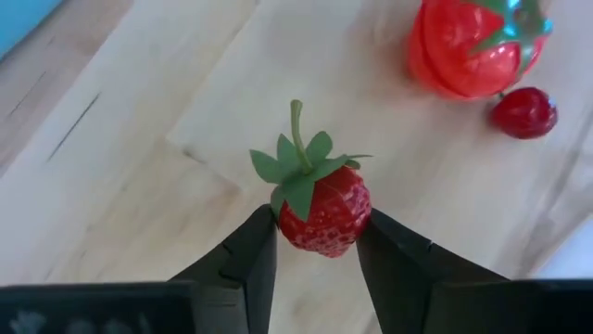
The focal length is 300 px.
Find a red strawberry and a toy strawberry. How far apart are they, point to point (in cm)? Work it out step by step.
Red strawberry: at (320, 194), depth ≈ 8.7 cm
Toy strawberry: at (478, 38), depth ≈ 11.5 cm
Difference in the image plane ≈ 8.5 cm
Depth difference = 11.5 − 8.7 = 2.8 cm
Total distance = √(difference in the image plane² + depth difference²) = √(8.5² + 2.8²) = 8.9 cm
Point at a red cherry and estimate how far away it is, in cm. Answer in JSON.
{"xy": [523, 115], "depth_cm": 14.7}
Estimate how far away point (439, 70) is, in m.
0.128
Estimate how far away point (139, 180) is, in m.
0.137
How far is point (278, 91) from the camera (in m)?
0.148
